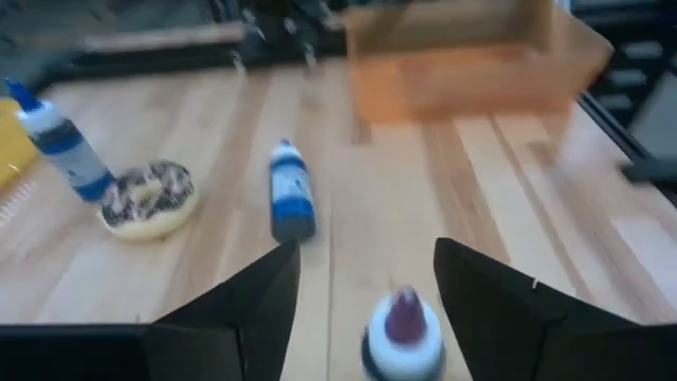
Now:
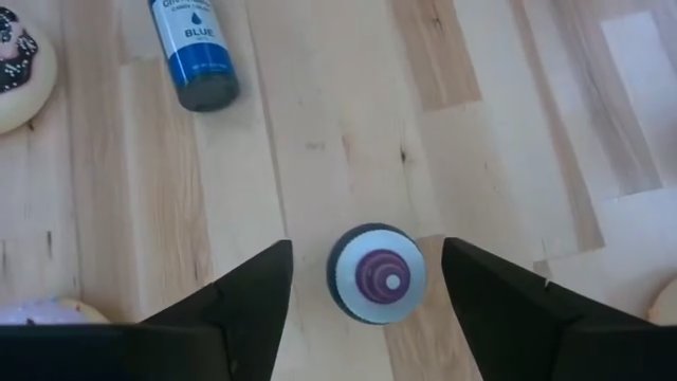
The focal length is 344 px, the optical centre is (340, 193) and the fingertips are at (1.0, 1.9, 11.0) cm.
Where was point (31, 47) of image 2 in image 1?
[190, 190]
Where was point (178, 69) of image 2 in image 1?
[276, 210]
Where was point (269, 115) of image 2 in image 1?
[333, 257]
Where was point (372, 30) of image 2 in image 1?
[421, 209]
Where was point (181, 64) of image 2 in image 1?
[280, 206]
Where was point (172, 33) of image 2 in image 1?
[280, 188]
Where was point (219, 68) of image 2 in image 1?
[305, 213]
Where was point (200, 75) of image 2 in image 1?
[292, 214]
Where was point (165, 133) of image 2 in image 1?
[252, 255]
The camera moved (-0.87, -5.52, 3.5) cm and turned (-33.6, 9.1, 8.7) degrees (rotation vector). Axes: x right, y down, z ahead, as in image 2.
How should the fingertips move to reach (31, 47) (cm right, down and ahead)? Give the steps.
Match in image 1: (190, 190)
Lens distortion: small
Without the rotation = (190, 190) rotated by (33.6, -9.1, -8.7) degrees = (64, -14)
Disparity in y = -14 - 47 = -61 px
Pixels from centre = -14 - 193 = -207 px
Depth = (focal length * move down - pixels from centre * move ahead) / disparity = (344 * (-5.52) - (-207) * 3.5) / (-61) = (-1898.88 - (-724.5)) / (-61) = -1174.38 / (-61) = 19.3 cm
Right of the camera: about -17.6 cm
Down from the camera: about -8.3 cm
From the fingertips = (right, down, depth) - fingertips = (-17.6, -8.3, 19.3) - (1.0, 1.9, 11.0) = (-18.6, -10.2, 8.3) cm
Would closing now pinch that exact spot? no
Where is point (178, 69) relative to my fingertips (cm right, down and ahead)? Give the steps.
Match in image 1: (276, 210)
Lens distortion: small
Without the rotation = (276, 210) rotated by (33.6, -9.1, -8.7) degrees = (187, 2)
Disparity in y = 2 - 69 = -67 px
Pixels from centre = 2 - 193 = -191 px
Depth = (focal length * move down - pixels from centre * move ahead) / disparity = (344 * (-5.52) - (-191) * 3.5) / (-67) = (-1898.88 - (-668.5)) / (-67) = -1230.38 / (-67) = 18.4 cm
Right of the camera: about -8.8 cm
Down from the camera: about -6.7 cm
From the fingertips = (right, down, depth) - fingertips = (-8.8, -6.7, 18.4) - (1.0, 1.9, 11.0) = (-9.8, -8.6, 7.4) cm
Would closing now pinch that exact spot? no
